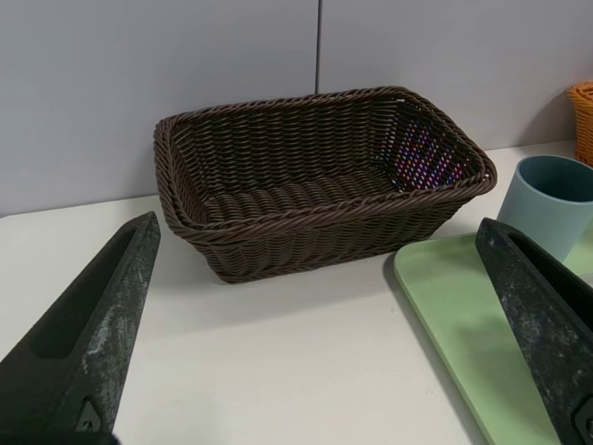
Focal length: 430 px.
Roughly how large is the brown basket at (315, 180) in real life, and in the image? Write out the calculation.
Physical size ~ 29.4 cm
Edges: (163, 206), (480, 149)
Size in pixels = sqrt((480 - 163)**2 + (206 - 149)**2) = 322 px
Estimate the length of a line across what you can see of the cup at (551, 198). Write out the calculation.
Physical size ~ 7.1 cm
Edges: (514, 174), (589, 223)
Size in pixels = sqrt((589 - 514)**2 + (223 - 174)**2) = 90 px
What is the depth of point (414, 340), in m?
0.367
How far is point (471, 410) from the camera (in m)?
0.312
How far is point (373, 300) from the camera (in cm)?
40.0
